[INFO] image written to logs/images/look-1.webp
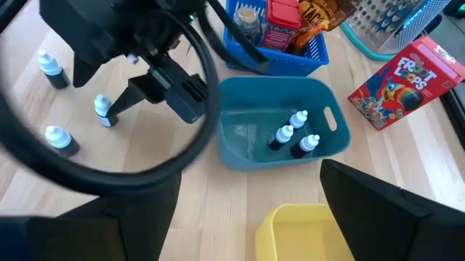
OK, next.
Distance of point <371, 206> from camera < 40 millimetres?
no
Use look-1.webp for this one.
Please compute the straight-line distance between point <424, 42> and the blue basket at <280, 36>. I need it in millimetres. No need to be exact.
178 millimetres
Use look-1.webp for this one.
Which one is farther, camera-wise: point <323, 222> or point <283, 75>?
point <283, 75>
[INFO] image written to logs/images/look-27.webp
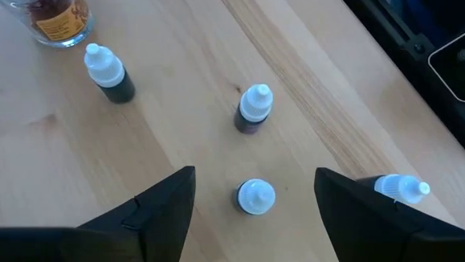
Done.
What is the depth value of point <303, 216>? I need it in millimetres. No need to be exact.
164 millimetres
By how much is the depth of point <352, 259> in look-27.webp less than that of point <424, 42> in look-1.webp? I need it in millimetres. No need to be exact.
213 millimetres
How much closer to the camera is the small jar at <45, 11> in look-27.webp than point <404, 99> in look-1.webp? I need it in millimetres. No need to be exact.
173 millimetres
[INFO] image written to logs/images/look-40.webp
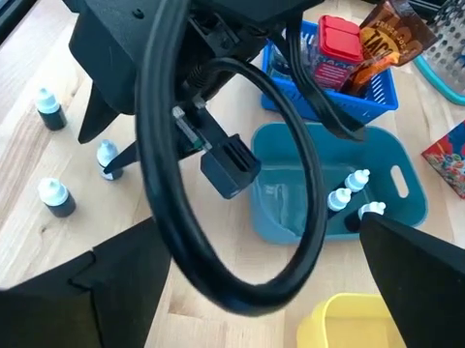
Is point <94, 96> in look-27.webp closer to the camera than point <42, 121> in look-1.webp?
yes
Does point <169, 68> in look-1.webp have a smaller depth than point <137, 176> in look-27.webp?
no
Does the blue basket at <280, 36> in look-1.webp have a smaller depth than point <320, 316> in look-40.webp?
no
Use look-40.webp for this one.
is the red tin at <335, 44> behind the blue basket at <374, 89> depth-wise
no
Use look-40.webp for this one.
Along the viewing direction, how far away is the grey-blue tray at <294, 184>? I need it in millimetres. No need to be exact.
322 millimetres
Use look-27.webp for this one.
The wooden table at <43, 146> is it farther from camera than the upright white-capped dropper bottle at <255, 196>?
yes
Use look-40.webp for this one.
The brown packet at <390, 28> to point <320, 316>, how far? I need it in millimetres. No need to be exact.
298 millimetres
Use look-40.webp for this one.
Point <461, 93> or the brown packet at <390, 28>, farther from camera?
point <461, 93>
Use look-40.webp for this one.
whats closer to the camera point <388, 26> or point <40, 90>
point <40, 90>
